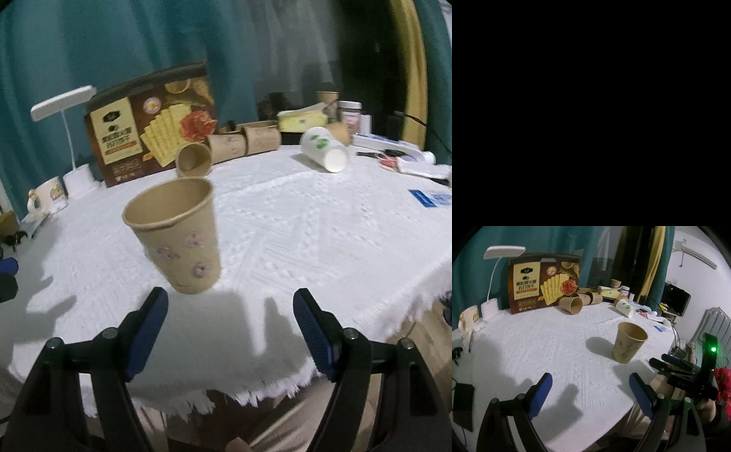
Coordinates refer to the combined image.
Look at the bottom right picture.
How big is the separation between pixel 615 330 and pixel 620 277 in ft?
3.70

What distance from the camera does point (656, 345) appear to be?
1.161 ft

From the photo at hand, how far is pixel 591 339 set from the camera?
31.2 centimetres

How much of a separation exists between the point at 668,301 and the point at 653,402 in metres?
2.08

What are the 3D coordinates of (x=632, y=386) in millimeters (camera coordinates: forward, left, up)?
(103, -45, -45)

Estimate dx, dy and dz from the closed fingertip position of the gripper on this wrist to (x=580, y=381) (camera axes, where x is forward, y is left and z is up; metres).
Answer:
(0.069, 0.018, -0.039)

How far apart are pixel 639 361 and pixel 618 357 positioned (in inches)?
2.89

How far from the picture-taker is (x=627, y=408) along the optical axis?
16.7cm

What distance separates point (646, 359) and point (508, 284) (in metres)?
0.56

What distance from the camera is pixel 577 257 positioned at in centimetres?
37.4

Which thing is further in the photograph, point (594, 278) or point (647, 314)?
point (594, 278)

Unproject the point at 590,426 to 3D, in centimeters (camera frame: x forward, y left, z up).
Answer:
(13.5, 0.0, -13.2)

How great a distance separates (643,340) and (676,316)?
67.02 inches

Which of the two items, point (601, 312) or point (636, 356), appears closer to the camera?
point (636, 356)

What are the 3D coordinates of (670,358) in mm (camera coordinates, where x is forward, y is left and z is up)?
(218, -206, -38)

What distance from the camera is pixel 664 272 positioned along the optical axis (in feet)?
2.49

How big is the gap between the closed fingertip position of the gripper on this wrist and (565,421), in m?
0.10

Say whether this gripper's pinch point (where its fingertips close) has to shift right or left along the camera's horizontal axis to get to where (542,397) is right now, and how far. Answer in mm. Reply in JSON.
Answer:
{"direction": "left", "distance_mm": 45}

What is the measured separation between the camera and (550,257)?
307 mm

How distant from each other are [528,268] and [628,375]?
0.49m

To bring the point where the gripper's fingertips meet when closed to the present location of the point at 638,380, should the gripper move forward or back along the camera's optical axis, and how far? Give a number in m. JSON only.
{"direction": "back", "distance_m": 0.038}

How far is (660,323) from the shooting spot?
0.55 metres

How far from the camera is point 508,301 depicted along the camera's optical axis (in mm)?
399

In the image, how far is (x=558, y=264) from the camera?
348mm

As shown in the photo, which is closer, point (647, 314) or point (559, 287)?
point (559, 287)

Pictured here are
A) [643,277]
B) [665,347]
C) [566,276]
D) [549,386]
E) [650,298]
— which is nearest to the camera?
[549,386]

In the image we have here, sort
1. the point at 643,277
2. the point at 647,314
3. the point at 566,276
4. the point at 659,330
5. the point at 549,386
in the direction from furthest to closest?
the point at 643,277, the point at 647,314, the point at 659,330, the point at 566,276, the point at 549,386
